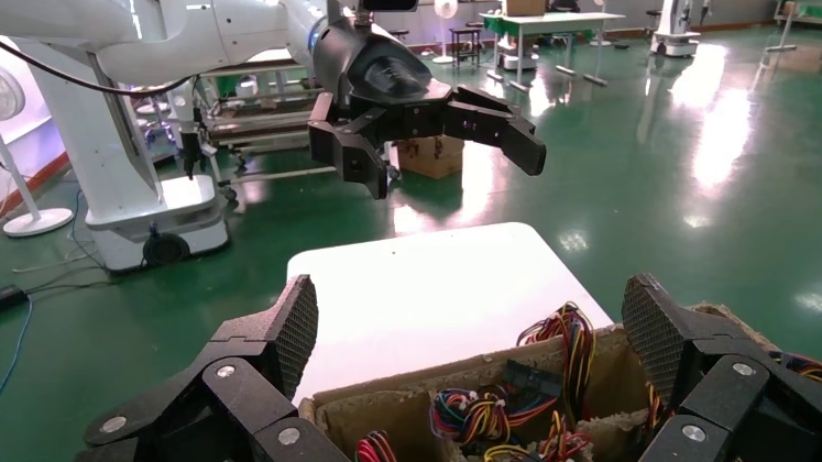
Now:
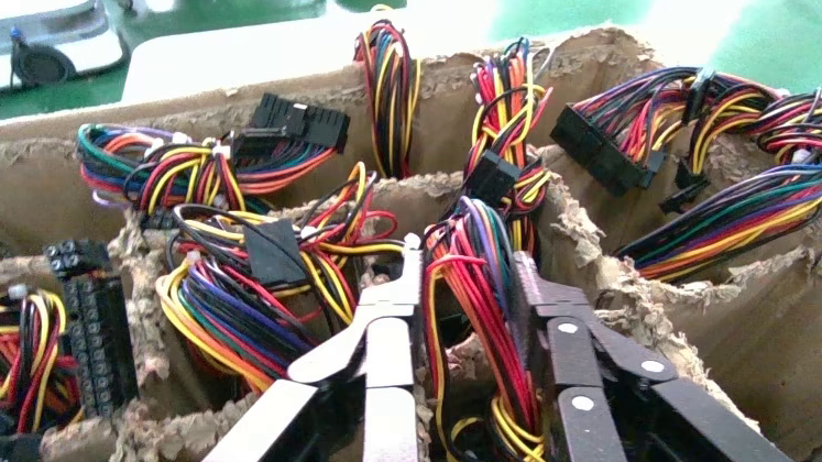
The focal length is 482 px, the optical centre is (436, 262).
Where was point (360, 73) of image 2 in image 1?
[560, 343]
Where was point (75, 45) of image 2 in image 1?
[194, 234]
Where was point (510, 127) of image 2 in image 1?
hidden
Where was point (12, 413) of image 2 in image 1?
out of view
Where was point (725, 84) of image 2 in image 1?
[800, 362]
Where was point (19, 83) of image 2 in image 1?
[144, 263]
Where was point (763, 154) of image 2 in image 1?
out of view
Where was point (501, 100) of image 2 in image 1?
hidden
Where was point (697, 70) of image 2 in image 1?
[780, 355]
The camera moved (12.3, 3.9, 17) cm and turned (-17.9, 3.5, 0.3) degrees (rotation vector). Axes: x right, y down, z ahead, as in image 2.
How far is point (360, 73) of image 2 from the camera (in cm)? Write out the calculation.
Same point in image 1: (560, 343)
Lens distortion: small
Without the rotation = (560, 343) rotated by (17.9, -3.5, -0.3) degrees = (529, 190)
Disparity in x = 529 - 360 = 169 px
Pixels from centre = 529 - 436 = 93 px
Depth = (focal length × move right - pixels from centre × move ahead) / disparity = (482 × 12.3 - 93 × 17) / 169 = (5928.6 - 1581) / 169 = 4347.6 / 169 = 25.7 cm
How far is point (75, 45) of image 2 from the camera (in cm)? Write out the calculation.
Same point in image 1: (194, 234)
Lens distortion: small
Without the rotation = (194, 234) rotated by (17.9, -3.5, -0.3) degrees = (136, 72)
Disparity in x = 136 - 75 = 61 px
Pixels from centre = 136 - 436 = -300 px
Depth = (focal length × move right - pixels from centre × move ahead) / disparity = (482 × 12.3 - (-300) × 17) / 61 = (5928.6 - (-5100)) / 61 = 11028.6 / 61 = 180.8 cm
